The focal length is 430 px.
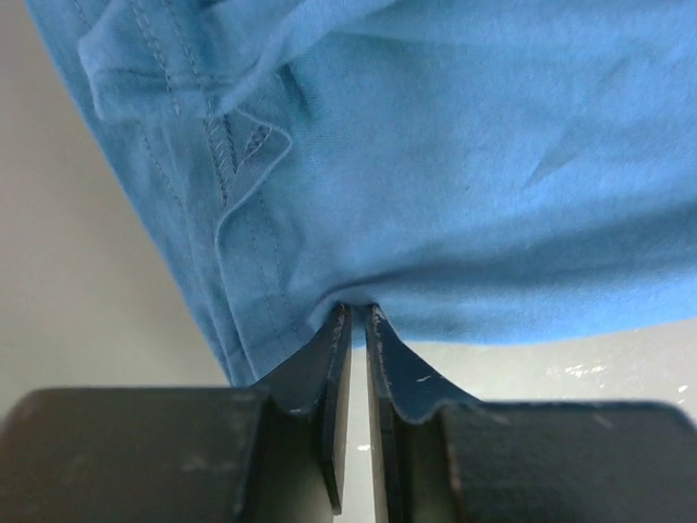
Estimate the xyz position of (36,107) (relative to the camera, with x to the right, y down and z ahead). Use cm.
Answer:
(-9.1, -4.4, 12.0)

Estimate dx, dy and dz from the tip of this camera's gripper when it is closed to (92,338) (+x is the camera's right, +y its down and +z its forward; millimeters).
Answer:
(-99, 9, 9)

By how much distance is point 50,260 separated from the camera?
14.3cm

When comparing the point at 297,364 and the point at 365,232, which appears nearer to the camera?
the point at 297,364

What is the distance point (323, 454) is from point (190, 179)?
0.300 ft

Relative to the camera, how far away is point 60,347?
0.526 feet

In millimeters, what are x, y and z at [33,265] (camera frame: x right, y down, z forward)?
(-110, 1, 144)

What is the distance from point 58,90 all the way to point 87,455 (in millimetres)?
124

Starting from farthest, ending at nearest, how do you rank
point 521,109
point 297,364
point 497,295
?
point 497,295
point 521,109
point 297,364

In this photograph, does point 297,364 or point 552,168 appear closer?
point 297,364

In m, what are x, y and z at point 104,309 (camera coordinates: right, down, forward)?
(-0.090, 0.017, 0.152)

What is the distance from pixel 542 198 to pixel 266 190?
83mm

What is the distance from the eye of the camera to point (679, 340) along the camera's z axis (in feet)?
0.501

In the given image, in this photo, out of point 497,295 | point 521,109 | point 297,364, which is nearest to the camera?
point 297,364

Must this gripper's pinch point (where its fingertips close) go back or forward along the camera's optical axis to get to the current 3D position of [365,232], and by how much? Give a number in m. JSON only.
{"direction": "back", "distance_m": 0.018}

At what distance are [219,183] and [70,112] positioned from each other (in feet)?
0.152

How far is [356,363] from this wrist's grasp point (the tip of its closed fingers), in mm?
22

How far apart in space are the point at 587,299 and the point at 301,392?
0.102 m

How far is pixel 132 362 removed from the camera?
163 millimetres

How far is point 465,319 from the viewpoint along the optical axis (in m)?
0.142

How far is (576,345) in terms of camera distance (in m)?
0.155

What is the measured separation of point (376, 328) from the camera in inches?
4.70

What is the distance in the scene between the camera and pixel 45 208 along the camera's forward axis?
0.135 metres

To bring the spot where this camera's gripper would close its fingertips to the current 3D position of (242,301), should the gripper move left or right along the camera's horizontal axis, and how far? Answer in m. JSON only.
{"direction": "left", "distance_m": 0.038}

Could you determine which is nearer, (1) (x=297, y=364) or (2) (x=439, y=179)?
(1) (x=297, y=364)

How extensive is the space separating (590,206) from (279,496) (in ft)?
0.397

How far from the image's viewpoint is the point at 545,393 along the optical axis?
0.165 m
